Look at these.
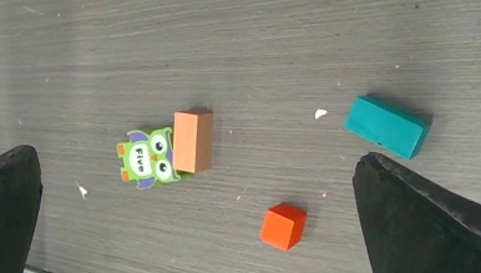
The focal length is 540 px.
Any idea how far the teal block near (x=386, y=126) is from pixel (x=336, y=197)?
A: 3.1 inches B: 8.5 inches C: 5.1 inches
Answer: A
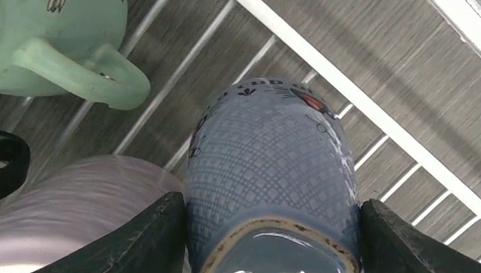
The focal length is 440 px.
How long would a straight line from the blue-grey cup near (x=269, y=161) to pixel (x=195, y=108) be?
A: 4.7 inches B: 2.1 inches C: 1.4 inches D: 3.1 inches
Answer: A
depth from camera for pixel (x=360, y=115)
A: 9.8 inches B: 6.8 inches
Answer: A
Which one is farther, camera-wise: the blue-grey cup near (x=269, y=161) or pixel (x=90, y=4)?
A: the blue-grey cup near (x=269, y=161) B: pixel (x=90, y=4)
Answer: B
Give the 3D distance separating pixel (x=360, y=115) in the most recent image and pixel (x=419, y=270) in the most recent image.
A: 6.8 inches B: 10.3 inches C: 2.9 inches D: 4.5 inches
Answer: A
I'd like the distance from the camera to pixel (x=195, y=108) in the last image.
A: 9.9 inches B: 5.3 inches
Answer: A
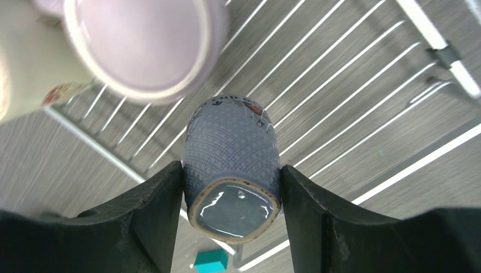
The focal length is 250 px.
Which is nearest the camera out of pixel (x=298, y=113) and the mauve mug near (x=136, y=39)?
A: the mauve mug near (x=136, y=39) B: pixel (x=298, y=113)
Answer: A
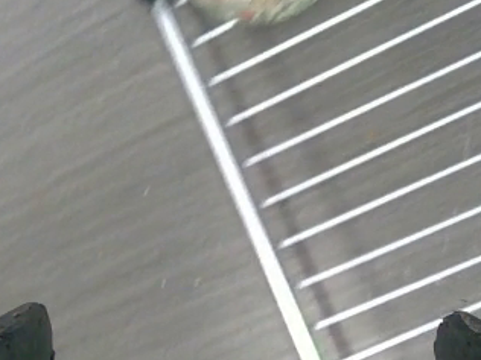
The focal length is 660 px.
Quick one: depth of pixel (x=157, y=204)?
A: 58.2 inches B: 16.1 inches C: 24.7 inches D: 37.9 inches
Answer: B
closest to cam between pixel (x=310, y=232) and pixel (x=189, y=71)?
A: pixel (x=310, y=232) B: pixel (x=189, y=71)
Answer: B
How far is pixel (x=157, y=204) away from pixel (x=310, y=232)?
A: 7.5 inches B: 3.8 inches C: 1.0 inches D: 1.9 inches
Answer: B
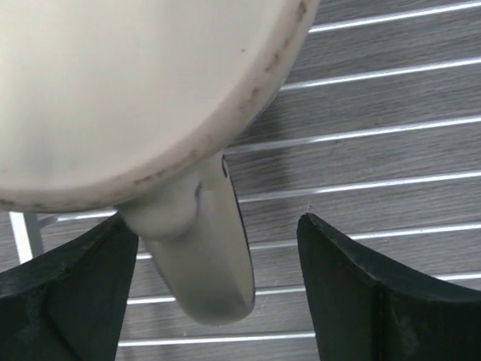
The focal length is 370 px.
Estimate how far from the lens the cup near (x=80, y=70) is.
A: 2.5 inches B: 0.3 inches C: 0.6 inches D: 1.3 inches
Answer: A
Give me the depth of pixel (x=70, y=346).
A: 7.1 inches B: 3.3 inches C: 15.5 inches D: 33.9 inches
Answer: B
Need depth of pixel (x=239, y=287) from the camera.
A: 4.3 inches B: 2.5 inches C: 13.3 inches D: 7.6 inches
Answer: A
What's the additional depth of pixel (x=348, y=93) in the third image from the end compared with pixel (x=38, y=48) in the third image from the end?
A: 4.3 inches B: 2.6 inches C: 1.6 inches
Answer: A
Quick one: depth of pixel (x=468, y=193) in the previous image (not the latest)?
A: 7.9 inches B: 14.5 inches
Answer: B
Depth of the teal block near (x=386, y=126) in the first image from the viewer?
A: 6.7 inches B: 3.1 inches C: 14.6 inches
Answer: C
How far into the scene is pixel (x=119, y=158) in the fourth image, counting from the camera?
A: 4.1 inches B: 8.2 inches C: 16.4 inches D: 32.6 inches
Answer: C
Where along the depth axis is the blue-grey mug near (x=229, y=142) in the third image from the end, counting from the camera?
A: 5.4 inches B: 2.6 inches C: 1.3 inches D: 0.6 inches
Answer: A
